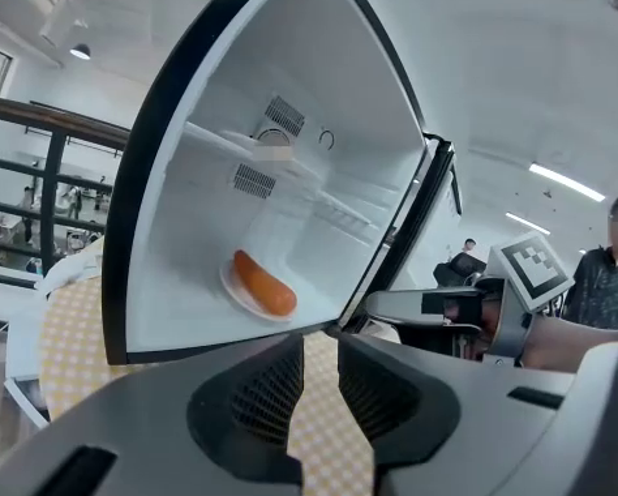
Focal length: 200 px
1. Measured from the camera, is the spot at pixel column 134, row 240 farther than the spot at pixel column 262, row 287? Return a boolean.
false
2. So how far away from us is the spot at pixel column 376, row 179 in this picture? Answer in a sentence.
I'd say 16 in.
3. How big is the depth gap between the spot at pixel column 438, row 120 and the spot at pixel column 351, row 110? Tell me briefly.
Estimated 61 in.
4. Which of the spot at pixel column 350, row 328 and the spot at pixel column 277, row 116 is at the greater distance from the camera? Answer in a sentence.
It's the spot at pixel column 350, row 328.
